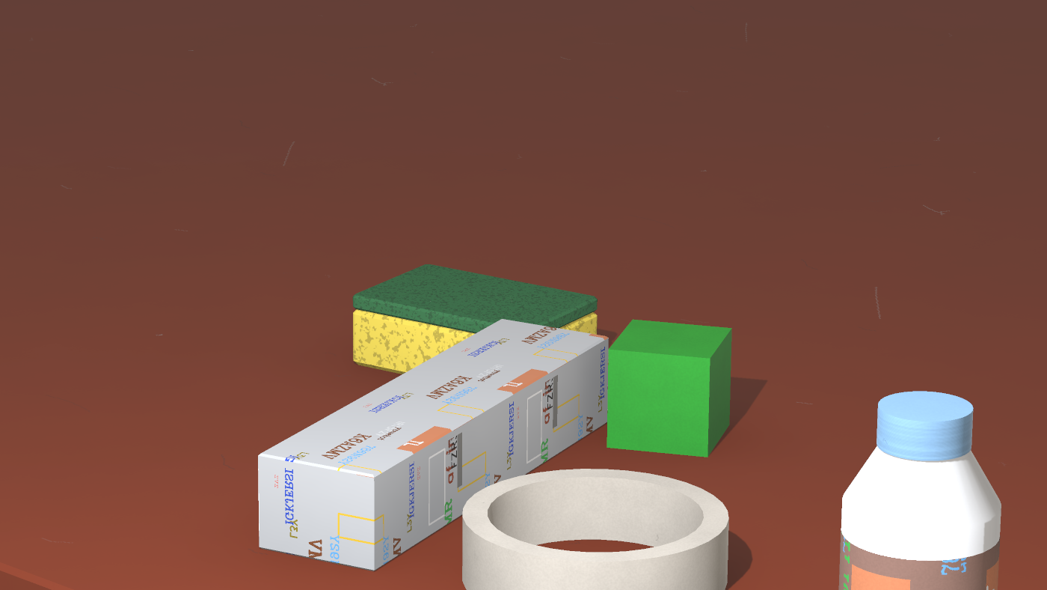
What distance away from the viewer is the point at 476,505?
136.5cm

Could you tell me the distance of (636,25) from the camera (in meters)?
2.18

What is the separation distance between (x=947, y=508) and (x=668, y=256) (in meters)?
0.55

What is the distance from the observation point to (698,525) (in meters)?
1.37

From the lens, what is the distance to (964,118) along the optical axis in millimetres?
1989

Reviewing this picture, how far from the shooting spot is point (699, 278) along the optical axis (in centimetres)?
171.3

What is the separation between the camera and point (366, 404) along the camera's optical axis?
4.693 ft

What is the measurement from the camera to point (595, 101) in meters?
2.02

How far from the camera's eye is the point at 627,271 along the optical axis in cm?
172.3

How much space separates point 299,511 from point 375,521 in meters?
0.03

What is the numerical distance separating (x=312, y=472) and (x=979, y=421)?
0.30m

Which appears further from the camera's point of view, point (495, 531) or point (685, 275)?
point (685, 275)

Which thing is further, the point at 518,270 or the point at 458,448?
the point at 518,270

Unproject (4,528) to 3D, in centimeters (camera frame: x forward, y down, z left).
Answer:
(140.7, 8.5, 18.9)

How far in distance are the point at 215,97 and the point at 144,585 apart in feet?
2.29

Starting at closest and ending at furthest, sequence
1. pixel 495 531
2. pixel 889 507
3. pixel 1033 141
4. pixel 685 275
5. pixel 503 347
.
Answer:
pixel 889 507
pixel 495 531
pixel 503 347
pixel 685 275
pixel 1033 141

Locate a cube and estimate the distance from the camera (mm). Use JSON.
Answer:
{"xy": [668, 388], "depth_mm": 1483}

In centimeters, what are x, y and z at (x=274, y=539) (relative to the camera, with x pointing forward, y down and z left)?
(138.4, 8.7, 8.9)
